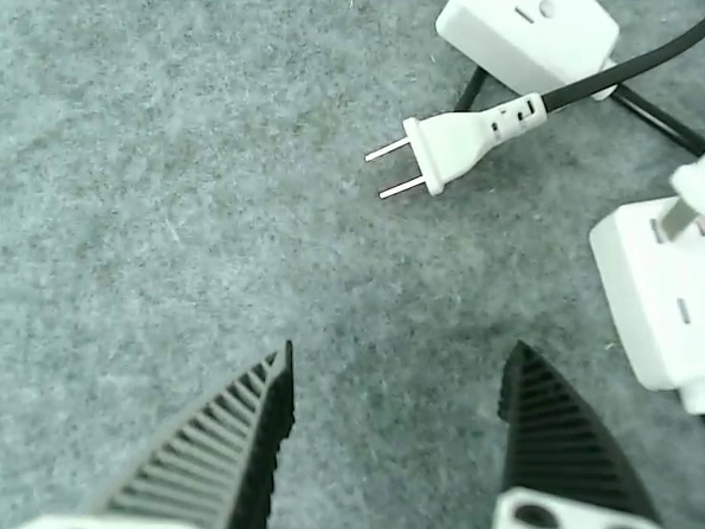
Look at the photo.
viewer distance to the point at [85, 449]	6.2 in
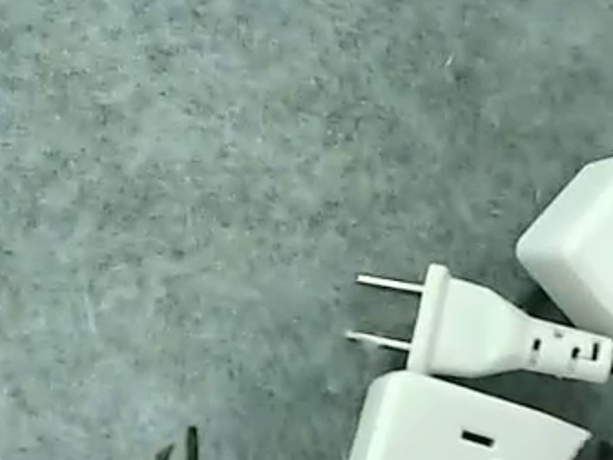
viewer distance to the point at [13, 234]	6.9 in
